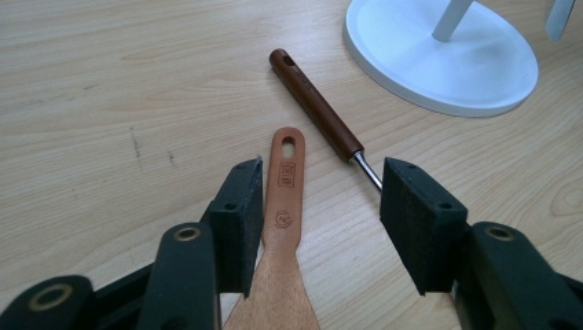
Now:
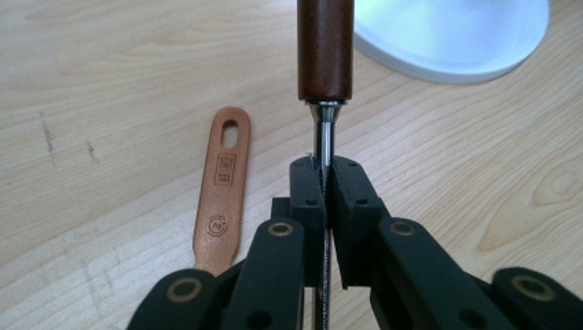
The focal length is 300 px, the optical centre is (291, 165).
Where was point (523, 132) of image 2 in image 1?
[532, 156]
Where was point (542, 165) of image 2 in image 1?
[553, 183]
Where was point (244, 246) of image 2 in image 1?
[305, 239]
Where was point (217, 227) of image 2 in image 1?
[283, 220]
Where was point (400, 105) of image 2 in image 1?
[426, 131]
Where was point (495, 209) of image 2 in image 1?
[518, 218]
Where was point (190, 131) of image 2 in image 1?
[253, 145]
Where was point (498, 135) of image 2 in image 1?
[511, 158]
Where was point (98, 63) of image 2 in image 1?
[176, 92]
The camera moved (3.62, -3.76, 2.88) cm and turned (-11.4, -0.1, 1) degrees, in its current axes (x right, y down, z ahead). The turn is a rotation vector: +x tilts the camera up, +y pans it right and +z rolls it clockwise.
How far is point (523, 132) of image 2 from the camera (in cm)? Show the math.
Same point in image 1: (532, 156)
Lens distortion: small
Without the rotation = (532, 156) rotated by (11.4, 0.1, -1) degrees = (539, 91)
Disparity in y = 91 - 132 = -41 px
Pixels from centre = 91 - 165 = -74 px
Depth = (focal length * move down - pixels from centre * move ahead) / disparity = (300 * (-3.76) - (-74) * 2.88) / (-41) = (-1128 - (-213.12)) / (-41) = -914.88 / (-41) = 22.3 cm
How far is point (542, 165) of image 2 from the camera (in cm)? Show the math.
Same point in image 1: (553, 183)
Lens distortion: small
Without the rotation = (553, 183) rotated by (11.4, 0.1, -1) degrees = (556, 118)
Disparity in y = 118 - 165 = -47 px
Pixels from centre = 118 - 165 = -47 px
Depth = (focal length * move down - pixels from centre * move ahead) / disparity = (300 * (-3.76) - (-47) * 2.88) / (-47) = (-1128 - (-135.36)) / (-47) = -992.64 / (-47) = 21.1 cm
